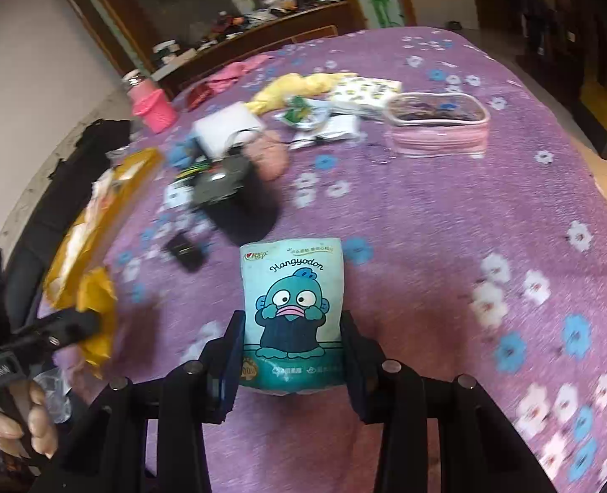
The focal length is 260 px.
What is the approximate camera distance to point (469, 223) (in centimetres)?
14.6

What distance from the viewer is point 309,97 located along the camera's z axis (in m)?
0.328

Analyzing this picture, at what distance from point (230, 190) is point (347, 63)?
14.68 inches

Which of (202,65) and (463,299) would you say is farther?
(202,65)

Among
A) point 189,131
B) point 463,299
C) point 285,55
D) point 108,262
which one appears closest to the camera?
point 463,299

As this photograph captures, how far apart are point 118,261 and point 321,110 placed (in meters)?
0.308

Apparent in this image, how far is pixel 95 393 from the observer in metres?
0.160

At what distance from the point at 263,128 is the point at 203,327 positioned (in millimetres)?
246

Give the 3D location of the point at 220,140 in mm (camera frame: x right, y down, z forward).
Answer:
(-103, -134, 293)

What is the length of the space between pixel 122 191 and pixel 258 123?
214mm

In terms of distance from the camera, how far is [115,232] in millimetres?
289

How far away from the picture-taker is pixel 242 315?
0.355 ft

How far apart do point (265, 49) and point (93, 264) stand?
122.7cm

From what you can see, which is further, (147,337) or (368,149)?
(368,149)

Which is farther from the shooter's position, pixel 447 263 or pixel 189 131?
pixel 189 131

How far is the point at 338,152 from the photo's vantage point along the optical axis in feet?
0.760

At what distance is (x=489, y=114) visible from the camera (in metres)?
0.197

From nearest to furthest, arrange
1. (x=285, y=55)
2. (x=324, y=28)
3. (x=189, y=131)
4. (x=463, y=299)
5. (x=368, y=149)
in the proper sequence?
(x=463, y=299) → (x=368, y=149) → (x=189, y=131) → (x=285, y=55) → (x=324, y=28)

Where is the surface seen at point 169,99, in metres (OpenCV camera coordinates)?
(-0.858, -0.965, 1.310)

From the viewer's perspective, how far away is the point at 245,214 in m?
0.184

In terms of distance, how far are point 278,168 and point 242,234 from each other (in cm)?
7.7

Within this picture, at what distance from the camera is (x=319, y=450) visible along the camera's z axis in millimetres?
99

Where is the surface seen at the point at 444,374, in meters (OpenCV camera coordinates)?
(0.071, 0.064, 0.104)
